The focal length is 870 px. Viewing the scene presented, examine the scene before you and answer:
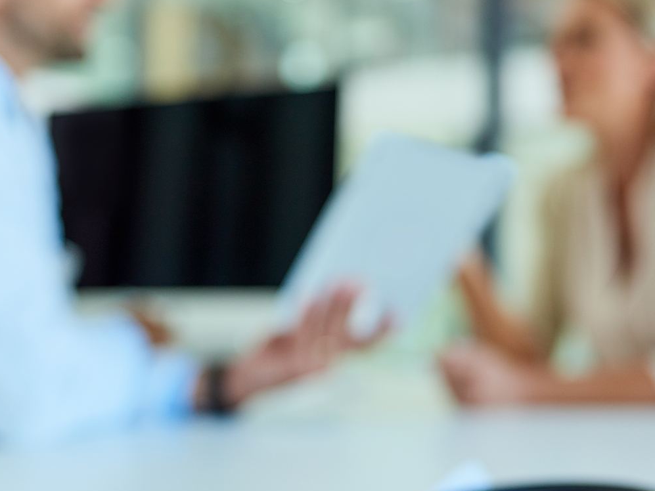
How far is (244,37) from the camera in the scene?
117 inches

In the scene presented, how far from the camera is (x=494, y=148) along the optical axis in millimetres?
2610

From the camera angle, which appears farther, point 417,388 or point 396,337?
point 417,388

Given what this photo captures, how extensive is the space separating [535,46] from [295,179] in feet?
4.69

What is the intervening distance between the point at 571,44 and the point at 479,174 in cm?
84

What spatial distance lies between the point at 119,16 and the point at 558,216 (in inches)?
74.3

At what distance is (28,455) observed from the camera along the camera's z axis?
87 centimetres

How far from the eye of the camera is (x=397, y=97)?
9.09 feet

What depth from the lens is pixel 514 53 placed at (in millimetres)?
2650

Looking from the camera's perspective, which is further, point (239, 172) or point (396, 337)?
point (239, 172)

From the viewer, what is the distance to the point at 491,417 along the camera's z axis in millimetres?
1137

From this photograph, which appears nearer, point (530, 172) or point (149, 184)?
point (149, 184)

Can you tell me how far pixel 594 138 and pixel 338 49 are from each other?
1.26m

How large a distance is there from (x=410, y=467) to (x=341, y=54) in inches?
86.4

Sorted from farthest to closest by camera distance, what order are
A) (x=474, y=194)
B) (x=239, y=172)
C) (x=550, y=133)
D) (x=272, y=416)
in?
(x=550, y=133), (x=239, y=172), (x=272, y=416), (x=474, y=194)

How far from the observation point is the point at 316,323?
115 centimetres

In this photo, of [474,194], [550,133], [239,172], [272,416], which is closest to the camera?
[474,194]

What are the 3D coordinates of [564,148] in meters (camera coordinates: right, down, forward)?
(0.72, -0.29, 2.67)

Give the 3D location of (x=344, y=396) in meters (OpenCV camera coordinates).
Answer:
(0.03, 0.27, 1.56)

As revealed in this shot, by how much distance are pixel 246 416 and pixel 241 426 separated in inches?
5.6

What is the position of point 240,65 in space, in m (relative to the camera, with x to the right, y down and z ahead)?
(-0.29, -0.60, 2.95)

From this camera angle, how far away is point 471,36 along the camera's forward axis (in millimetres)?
2695

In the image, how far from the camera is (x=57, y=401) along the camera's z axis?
0.94 meters
